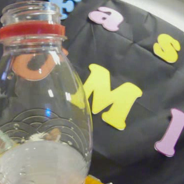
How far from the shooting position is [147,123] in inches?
33.00

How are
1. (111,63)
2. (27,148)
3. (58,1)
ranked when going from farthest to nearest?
1. (58,1)
2. (111,63)
3. (27,148)

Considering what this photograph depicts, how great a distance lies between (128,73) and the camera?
95.1 centimetres

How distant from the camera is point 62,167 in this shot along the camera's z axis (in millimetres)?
75

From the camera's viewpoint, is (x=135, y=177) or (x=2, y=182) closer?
(x=2, y=182)

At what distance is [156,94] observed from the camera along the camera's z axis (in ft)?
2.986

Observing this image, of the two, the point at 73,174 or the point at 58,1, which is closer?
the point at 73,174

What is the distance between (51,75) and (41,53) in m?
0.014

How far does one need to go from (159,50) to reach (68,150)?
114.4 centimetres

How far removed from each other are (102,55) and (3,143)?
0.969m

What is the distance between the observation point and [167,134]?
0.819m

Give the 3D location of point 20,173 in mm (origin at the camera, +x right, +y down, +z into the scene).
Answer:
(-34, 48, 68)

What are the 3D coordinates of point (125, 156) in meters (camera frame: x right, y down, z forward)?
(0.189, 0.360, 0.768)

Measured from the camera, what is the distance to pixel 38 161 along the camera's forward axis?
0.069m

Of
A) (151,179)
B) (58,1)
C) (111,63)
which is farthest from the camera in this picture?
(58,1)

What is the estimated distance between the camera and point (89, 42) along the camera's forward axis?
1026 millimetres

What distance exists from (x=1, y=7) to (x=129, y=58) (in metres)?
1.091

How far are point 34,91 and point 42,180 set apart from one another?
5.3 centimetres

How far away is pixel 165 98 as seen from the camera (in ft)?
2.962

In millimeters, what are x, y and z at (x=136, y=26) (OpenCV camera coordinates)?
(366, -557, 1113)

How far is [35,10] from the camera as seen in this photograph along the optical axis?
0.072m

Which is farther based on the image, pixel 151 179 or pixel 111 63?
pixel 111 63

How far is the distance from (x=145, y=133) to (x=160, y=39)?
0.764m
